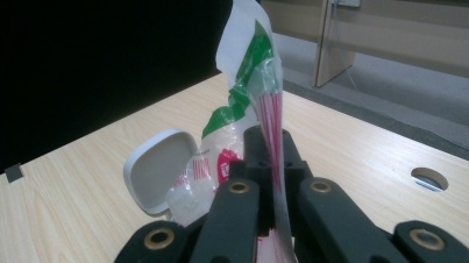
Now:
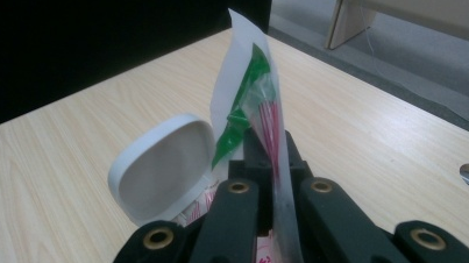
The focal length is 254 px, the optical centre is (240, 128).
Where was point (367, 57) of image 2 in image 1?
[351, 92]
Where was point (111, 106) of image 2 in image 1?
[118, 142]
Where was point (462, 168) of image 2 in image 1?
[415, 171]
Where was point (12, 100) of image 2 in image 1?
[32, 145]
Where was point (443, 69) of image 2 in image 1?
[424, 97]
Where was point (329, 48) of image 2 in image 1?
[316, 86]
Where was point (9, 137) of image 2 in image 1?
[33, 173]
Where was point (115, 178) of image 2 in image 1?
[129, 167]
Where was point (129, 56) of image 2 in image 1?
[133, 103]
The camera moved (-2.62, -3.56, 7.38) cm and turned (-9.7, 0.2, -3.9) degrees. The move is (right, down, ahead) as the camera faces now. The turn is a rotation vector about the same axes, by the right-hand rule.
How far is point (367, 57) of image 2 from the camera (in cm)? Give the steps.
Same point in image 1: (351, 92)
Lens distortion: small
Without the rotation = (351, 92) rotated by (9.7, -0.2, 3.9) degrees = (358, 55)
Shift in x = 358 - 367 = -9 px, too small to triangulate
Estimated depth ~ 172.5 cm
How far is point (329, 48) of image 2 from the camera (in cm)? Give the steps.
Same point in image 1: (316, 86)
Lens distortion: small
Without the rotation = (316, 86) rotated by (9.7, -0.2, 3.9) degrees = (323, 46)
Shift in x = 323 - 329 = -6 px, too small to triangulate
Estimated depth ~ 177.5 cm
